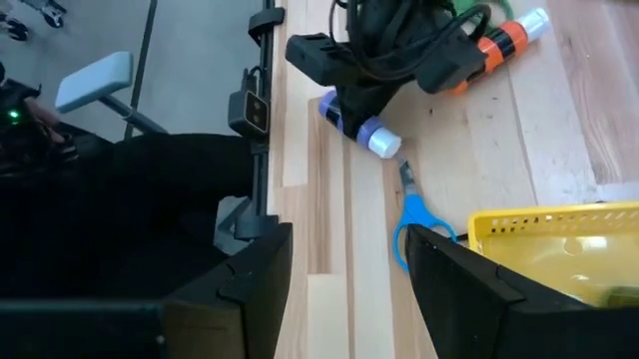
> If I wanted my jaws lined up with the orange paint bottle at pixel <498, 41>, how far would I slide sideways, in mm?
Roughly 157 millimeters right for the orange paint bottle at pixel <498, 41>.
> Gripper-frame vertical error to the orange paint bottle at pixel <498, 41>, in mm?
The up/down offset of the orange paint bottle at pixel <498, 41> from the tool axis, in gripper coordinates, is 73 millimeters up.
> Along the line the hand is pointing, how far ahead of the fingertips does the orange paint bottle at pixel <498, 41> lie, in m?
0.232 meters in the pointing direction.
